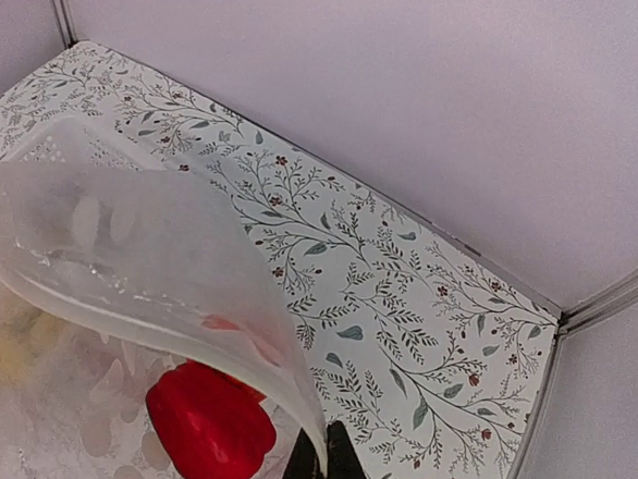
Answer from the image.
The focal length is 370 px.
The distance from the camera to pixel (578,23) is 25 cm.
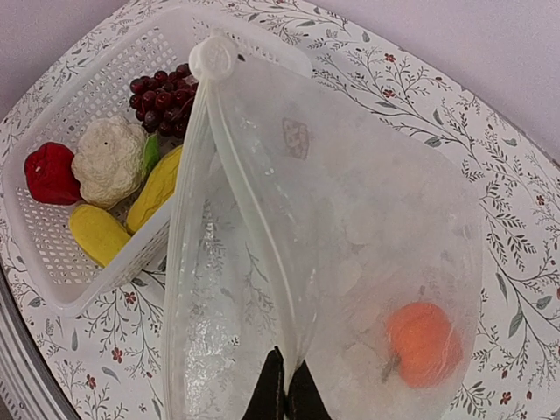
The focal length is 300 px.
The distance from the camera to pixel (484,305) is 27 cm.
